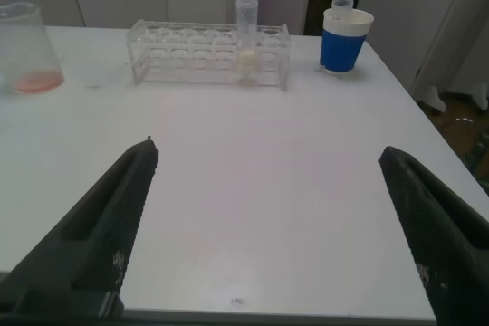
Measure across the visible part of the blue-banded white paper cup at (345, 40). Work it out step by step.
Real size ≈ 6.4 cm
Opposite edges: (323, 38), (363, 42)
Size in the image = sqrt((363 - 323)^2 + (42 - 38)^2) = 40 px
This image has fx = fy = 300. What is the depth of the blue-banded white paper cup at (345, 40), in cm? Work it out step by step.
Depth = focal length * real size / size in the image = 300 * 6.4 / 40 = 48.0 cm
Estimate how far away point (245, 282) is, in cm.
23.0
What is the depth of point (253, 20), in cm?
41.6
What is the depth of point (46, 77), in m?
0.43
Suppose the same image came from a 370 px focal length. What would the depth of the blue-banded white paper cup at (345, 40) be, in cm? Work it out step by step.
Depth = focal length * real size / size in the image = 370 * 6.4 / 40 = 59.2 cm
